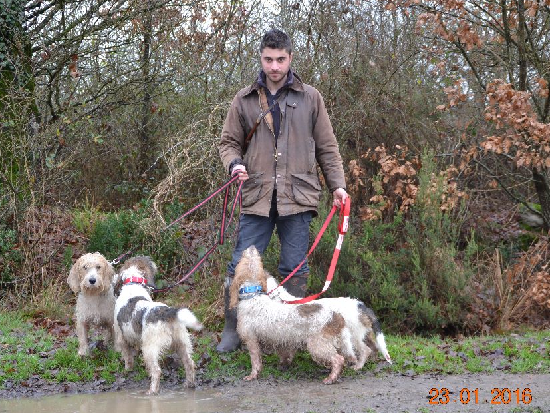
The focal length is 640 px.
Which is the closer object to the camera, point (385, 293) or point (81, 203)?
point (385, 293)

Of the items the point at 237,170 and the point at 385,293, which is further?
the point at 385,293

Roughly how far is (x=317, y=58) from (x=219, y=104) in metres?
1.60

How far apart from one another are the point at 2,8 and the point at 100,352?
5775 millimetres

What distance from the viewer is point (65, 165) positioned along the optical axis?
329 inches

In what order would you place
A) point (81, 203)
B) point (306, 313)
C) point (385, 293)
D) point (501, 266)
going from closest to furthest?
point (306, 313)
point (385, 293)
point (501, 266)
point (81, 203)

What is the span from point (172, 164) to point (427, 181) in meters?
3.50

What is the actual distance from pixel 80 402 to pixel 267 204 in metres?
2.19

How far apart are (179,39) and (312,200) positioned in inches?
240

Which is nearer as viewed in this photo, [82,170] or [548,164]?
[548,164]

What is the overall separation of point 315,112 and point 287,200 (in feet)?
2.79

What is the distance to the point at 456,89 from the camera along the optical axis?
303 inches

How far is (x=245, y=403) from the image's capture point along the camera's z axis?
472cm

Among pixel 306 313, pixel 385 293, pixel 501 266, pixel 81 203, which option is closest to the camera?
pixel 306 313

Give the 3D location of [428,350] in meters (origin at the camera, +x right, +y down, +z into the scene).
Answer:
(1.43, 1.34, 5.98)

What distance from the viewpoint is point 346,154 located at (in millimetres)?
9165

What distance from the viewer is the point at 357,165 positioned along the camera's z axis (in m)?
8.48

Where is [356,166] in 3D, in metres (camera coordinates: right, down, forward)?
(1.08, -0.53, 8.42)

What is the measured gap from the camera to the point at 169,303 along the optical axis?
7654 millimetres

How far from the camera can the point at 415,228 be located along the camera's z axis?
753 cm

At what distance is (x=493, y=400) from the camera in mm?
4708

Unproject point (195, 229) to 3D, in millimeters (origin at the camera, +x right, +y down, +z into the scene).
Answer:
(-1091, 316, 8731)

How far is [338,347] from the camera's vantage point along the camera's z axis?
5.10 meters
